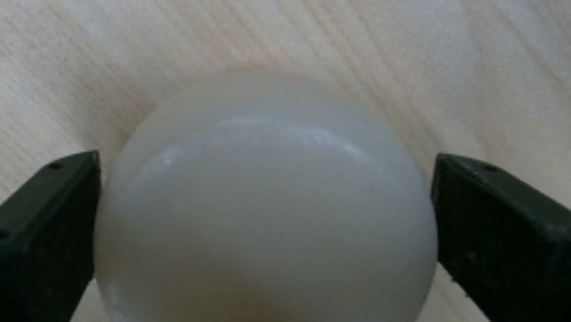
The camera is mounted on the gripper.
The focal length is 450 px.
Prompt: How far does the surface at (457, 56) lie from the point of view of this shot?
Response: Around 10.9 centimetres.

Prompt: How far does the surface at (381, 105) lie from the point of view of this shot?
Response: Around 11.1 centimetres.

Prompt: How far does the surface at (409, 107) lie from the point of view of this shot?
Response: Around 11.2 centimetres.

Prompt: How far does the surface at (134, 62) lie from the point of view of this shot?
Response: Around 9.9 centimetres.

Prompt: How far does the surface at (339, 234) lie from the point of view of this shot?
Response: Around 7.5 centimetres.

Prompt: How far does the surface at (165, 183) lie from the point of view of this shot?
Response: Around 6.9 centimetres.

